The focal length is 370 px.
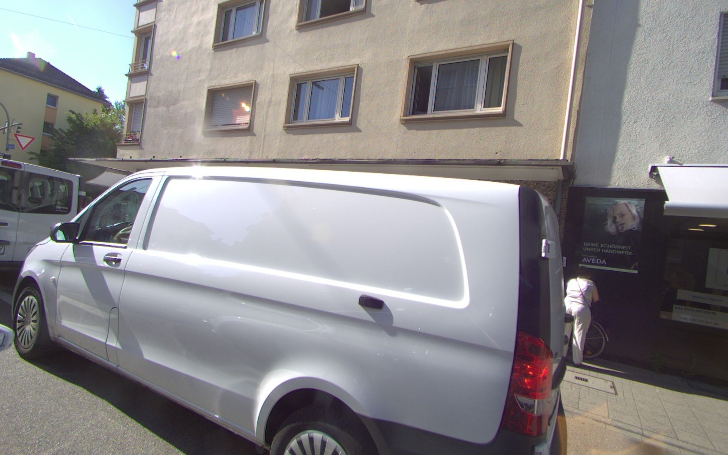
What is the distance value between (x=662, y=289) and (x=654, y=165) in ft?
6.23

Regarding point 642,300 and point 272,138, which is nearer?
point 642,300

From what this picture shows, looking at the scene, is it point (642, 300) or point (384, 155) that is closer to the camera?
point (642, 300)

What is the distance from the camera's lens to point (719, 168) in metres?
5.57

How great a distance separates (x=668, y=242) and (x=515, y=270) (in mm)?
6226

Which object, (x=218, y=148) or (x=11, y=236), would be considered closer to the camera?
(x=11, y=236)

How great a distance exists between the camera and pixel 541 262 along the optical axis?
1492 millimetres

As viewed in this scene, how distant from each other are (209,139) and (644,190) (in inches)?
461

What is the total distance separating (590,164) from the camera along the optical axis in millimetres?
6629

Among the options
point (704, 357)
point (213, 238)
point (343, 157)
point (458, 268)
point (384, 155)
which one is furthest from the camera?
point (343, 157)

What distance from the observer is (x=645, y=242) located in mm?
6099

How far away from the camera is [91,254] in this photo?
3.03 metres

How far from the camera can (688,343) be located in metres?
5.77

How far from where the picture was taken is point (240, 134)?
37.6 ft

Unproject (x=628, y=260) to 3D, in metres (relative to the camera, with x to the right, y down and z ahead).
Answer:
(4.36, 0.36, 6.21)

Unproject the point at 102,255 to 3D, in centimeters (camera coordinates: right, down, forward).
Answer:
(-205, 13, 293)

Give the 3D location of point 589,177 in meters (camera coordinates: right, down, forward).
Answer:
(3.95, -1.03, 6.62)

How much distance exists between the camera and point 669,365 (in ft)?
19.2

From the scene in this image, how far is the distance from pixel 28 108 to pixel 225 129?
127 feet

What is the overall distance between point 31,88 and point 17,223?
4350 centimetres

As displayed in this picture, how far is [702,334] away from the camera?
5.68 metres

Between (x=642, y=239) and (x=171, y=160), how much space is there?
1173 cm

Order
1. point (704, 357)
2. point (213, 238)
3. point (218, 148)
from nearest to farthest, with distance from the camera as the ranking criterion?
point (213, 238), point (704, 357), point (218, 148)
